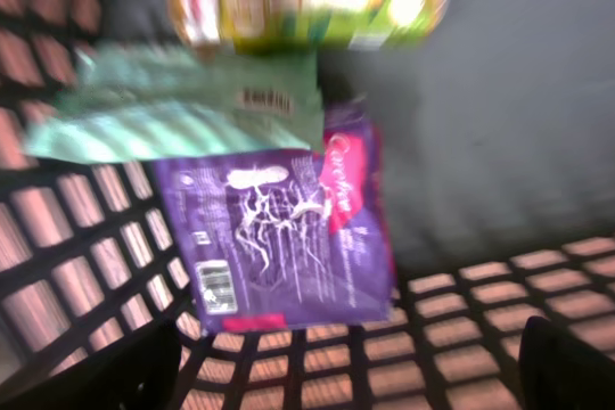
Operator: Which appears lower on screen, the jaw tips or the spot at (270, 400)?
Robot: the spot at (270, 400)
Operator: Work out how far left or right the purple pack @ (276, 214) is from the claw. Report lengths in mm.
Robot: left by 35
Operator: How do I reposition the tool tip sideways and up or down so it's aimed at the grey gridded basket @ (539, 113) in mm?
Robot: right by 127, up by 21
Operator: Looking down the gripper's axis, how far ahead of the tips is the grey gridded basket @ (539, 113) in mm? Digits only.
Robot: 172
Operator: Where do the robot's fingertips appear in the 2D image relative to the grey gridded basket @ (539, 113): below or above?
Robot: below
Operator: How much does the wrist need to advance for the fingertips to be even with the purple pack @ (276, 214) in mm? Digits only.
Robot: 101
